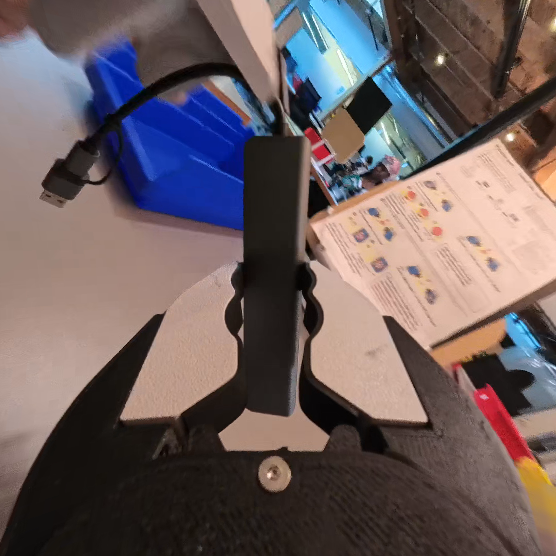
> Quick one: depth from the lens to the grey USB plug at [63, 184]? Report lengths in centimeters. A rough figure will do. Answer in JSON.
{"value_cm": 16}
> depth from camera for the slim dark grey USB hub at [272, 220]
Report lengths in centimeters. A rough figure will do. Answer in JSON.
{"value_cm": 12}
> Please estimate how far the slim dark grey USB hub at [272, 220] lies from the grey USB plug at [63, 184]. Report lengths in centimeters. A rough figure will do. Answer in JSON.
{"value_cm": 14}
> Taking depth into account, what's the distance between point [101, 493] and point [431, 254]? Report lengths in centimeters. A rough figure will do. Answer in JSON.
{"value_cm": 55}
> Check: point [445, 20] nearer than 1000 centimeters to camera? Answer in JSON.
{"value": true}
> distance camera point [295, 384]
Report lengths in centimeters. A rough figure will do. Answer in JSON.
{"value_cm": 14}
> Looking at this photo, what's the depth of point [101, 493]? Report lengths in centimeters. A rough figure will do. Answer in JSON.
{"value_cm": 5}
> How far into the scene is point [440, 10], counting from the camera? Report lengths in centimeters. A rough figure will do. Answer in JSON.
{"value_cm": 500}
